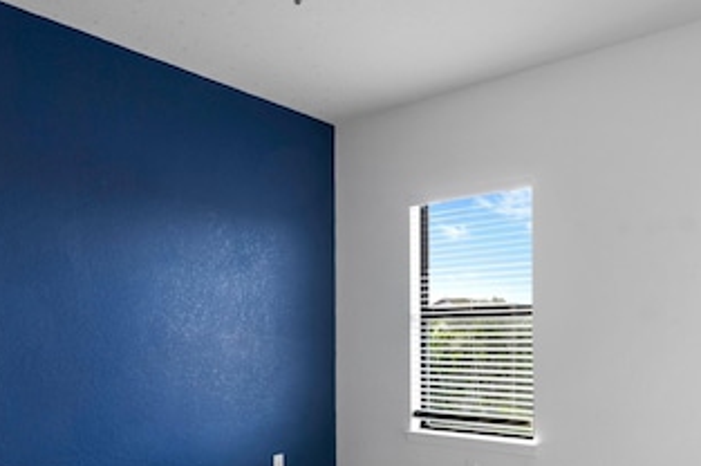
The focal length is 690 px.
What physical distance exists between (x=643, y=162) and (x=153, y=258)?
2.63 m

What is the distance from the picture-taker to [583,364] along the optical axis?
3.56 m

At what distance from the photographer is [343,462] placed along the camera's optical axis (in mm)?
4672

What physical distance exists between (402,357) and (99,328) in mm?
1842

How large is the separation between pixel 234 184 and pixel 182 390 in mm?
1276

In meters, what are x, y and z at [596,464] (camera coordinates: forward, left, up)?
(3.43, -1.29, -1.21)

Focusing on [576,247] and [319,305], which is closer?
[576,247]

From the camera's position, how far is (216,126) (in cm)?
430

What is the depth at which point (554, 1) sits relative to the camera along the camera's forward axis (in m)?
3.21

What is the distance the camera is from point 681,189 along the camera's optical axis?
10.9 feet

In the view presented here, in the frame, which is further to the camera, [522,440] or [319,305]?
[319,305]

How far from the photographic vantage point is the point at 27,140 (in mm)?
3487

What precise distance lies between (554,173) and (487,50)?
2.43 feet

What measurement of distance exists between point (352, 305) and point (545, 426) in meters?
1.63

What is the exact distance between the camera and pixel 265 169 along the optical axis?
454 cm

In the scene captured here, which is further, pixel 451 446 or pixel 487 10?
pixel 451 446

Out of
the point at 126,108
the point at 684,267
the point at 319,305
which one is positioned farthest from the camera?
the point at 319,305

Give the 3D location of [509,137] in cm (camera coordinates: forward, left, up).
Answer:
(406, -93, 53)

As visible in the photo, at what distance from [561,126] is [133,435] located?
2.83m

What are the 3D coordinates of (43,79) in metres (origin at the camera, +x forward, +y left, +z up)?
(3.57, 1.45, 0.71)

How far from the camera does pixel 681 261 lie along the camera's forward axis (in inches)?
129

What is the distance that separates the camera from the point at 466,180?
424cm

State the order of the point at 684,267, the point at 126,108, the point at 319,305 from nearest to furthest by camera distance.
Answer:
the point at 684,267
the point at 126,108
the point at 319,305
